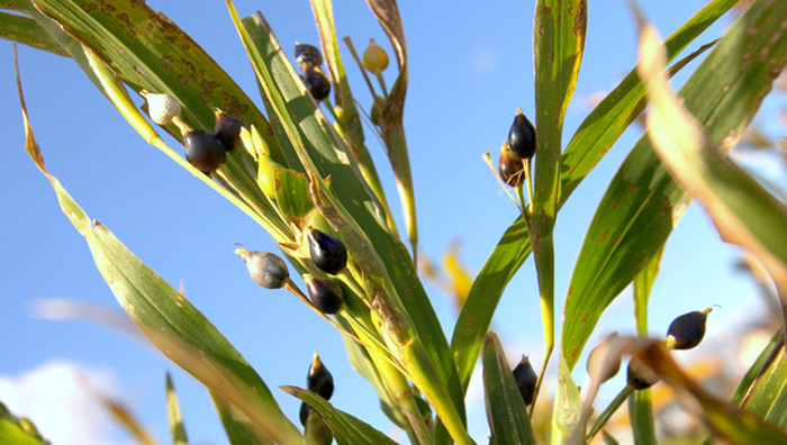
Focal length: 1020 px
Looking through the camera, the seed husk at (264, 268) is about 8.0 in away.
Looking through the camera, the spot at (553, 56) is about 8.4 in away.
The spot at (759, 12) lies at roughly 6.9 in from the camera.
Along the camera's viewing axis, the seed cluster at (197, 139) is 7.9 in out.
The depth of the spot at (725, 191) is 4.8 in.
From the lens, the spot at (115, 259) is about 8.2 in away.
